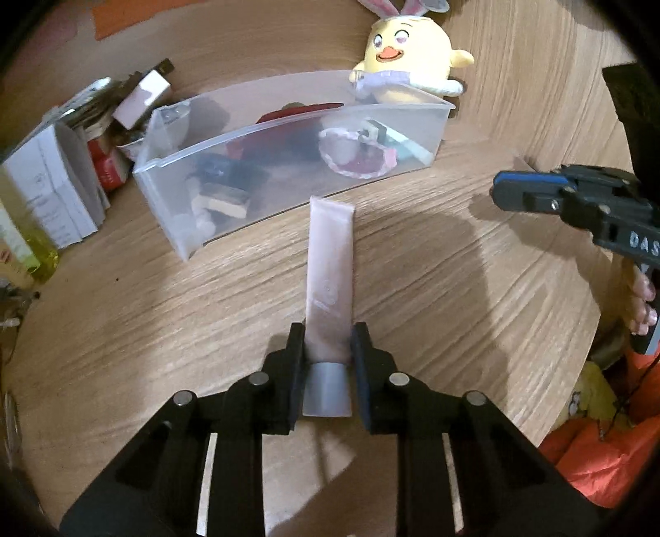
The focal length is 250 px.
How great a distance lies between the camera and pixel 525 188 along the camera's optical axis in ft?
0.349

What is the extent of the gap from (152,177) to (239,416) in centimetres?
12.4

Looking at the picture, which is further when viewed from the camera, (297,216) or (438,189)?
(438,189)

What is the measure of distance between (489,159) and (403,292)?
0.852ft

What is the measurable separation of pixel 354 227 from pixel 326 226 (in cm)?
2.3

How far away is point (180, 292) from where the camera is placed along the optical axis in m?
0.145

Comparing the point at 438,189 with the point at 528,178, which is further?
the point at 438,189

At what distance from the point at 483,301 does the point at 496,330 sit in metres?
0.022

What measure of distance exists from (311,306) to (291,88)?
0.256 m

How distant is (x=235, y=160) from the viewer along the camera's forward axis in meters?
0.132

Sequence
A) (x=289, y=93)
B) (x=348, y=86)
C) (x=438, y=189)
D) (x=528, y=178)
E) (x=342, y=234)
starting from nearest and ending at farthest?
(x=528, y=178)
(x=342, y=234)
(x=438, y=189)
(x=289, y=93)
(x=348, y=86)

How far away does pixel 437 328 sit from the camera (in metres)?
0.133

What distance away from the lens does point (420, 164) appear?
226 millimetres

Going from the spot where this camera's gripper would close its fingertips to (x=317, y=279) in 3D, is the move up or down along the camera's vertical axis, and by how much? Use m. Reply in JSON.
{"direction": "up", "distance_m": 0.028}

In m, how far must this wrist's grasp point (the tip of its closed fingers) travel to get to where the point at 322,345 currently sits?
0.013

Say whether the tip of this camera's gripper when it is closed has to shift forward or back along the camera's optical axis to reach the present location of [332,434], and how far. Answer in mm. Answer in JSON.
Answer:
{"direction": "back", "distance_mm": 30}

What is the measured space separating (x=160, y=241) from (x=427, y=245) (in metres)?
0.208

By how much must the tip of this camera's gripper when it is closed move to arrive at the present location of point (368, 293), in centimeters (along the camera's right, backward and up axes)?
(2.3, -1.7, 1.9)

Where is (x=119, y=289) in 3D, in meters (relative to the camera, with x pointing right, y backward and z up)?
(-0.160, -0.144, -0.017)

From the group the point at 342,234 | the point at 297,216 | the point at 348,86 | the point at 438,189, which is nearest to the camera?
the point at 342,234

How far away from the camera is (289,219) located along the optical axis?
185 mm

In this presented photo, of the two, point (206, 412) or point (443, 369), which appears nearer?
point (206, 412)

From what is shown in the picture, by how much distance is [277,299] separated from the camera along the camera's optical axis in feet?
0.475

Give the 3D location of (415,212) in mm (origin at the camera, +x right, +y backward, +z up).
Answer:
(69, -193, 44)

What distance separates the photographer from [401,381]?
7.5 centimetres

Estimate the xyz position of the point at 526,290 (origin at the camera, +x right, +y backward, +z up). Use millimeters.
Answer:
(148, -147, -17)

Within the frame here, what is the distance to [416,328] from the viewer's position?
134 mm
